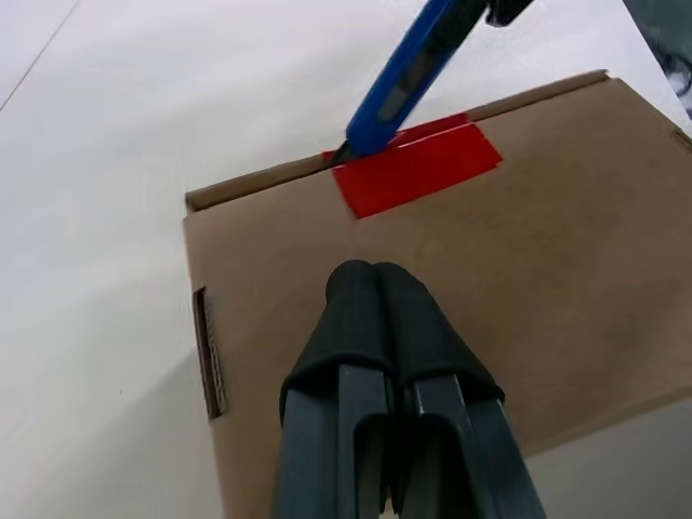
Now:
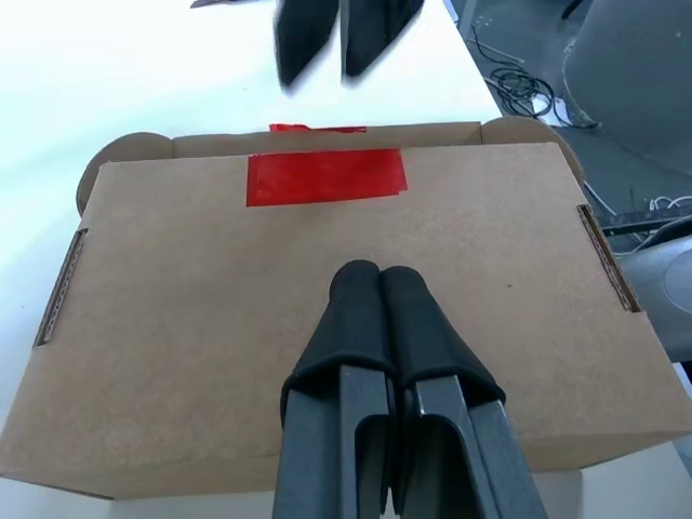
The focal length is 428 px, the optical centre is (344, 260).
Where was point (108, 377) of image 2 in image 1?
hidden
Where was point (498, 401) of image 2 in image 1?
on the gripper
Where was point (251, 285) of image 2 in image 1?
hidden
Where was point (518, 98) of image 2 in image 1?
hidden
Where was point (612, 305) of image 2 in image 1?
out of view
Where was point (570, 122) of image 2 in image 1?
out of view
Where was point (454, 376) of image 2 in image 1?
on the gripper
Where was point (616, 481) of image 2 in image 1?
out of view
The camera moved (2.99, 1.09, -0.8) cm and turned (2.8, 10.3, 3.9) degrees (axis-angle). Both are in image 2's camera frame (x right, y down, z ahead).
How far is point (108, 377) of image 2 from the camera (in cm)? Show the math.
Match in image 1: hidden, so can't triangulate
Depth ≈ 10.3 cm
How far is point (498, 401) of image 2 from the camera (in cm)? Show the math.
Match in image 1: it moves with the camera, so can't triangulate
Depth ≈ 6.3 cm
